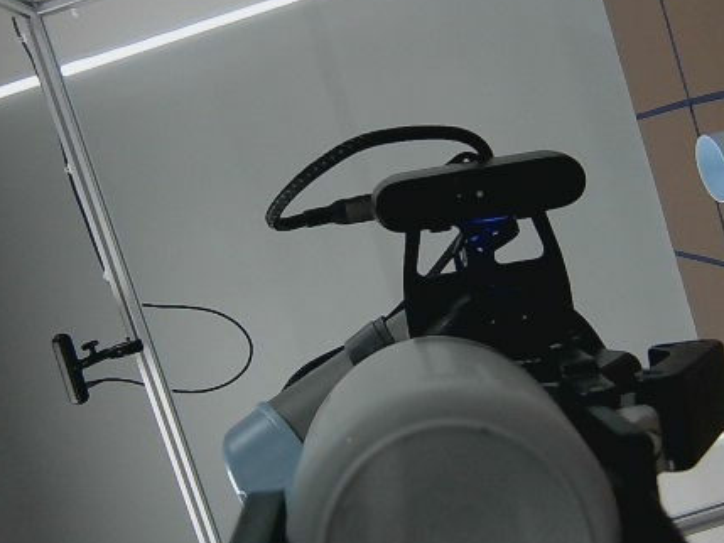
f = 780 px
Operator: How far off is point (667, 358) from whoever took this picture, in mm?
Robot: 257
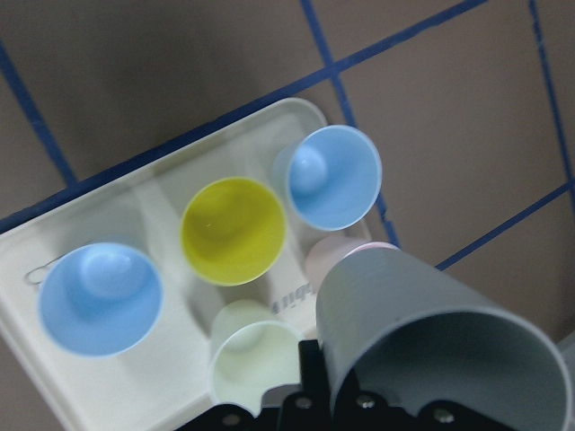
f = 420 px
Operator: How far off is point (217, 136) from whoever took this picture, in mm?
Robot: 356
